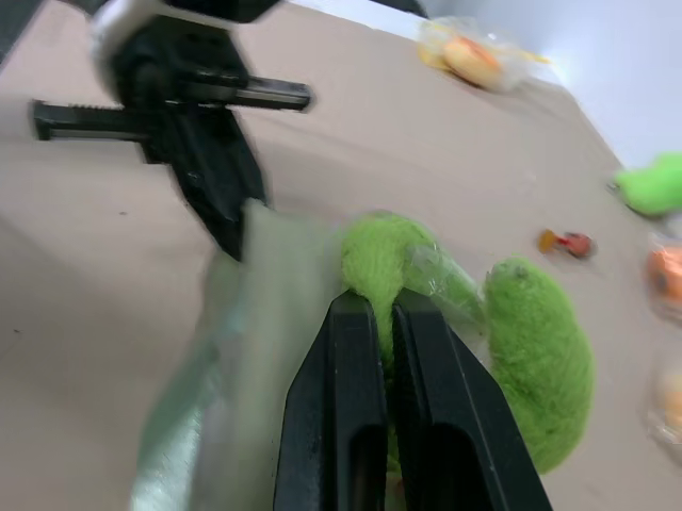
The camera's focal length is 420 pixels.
Q: How far is the green plush keychain @ (538, 357) from me, looking through this camera?
A: 9.2 cm
Q: Find the distance between pixel (507, 279) and the camera.
A: 9.8 cm
Q: i need the depth for pixel (520, 266)
A: 10.0 cm
Q: Not the pixel distance, the real one: how far is the green plush keychain @ (538, 357) from pixel (507, 279)?
A: 1.8 cm
Q: So how far away from us is pixel (325, 356) in this picture?
A: 7.4 cm
